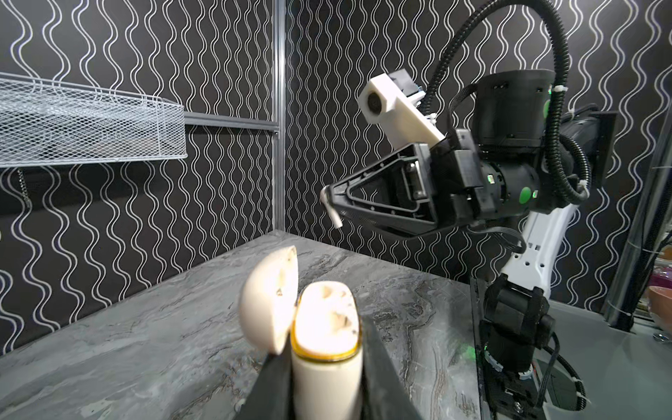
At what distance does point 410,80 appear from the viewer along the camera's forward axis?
0.712 ft

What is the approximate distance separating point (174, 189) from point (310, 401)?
2.383 feet

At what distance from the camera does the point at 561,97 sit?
7.33 inches

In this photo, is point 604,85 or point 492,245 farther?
point 492,245

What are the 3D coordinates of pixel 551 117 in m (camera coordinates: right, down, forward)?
(0.175, -0.071, 0.194)

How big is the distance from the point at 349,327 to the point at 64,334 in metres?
0.656

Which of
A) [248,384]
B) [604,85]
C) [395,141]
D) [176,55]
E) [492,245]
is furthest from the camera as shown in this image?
[492,245]

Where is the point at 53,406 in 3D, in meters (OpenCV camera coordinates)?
(-0.394, 0.255, 0.336)

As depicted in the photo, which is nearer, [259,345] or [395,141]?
[259,345]

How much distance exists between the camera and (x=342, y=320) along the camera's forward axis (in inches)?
2.97

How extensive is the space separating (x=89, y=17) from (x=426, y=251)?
97.4cm

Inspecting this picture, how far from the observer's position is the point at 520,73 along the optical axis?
190mm

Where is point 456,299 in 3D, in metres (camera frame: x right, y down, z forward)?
(0.307, 0.211, 0.625)

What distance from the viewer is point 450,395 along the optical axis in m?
0.394

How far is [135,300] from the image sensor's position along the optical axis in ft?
1.770

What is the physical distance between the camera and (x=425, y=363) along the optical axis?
1.455ft

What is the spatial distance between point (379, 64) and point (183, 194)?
0.683 metres

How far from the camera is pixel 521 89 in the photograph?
0.628 feet

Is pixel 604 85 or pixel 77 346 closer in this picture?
pixel 77 346

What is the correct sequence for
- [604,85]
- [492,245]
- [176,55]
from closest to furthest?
1. [604,85]
2. [176,55]
3. [492,245]

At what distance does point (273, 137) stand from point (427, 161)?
2.791ft

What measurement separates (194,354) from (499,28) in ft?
3.027

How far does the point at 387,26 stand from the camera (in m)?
0.671
